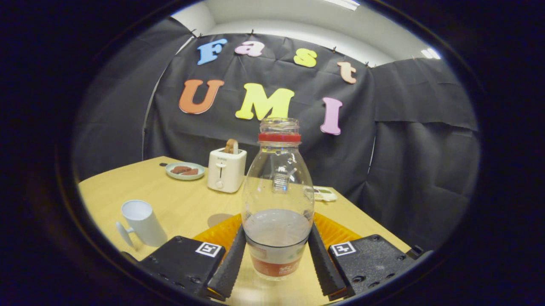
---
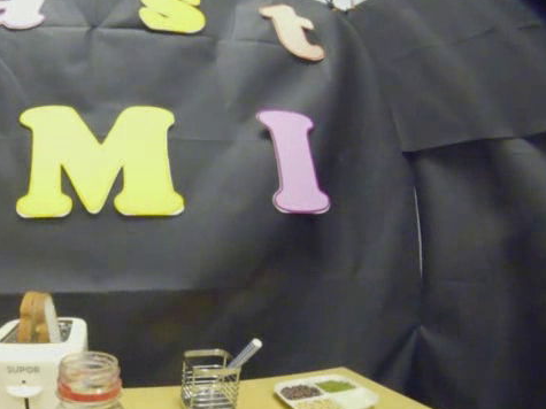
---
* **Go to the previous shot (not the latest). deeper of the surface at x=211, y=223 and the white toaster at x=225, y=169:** The white toaster at x=225, y=169
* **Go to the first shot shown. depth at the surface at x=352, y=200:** 0.958 m
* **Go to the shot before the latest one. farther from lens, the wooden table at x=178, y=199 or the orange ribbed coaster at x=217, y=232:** The wooden table
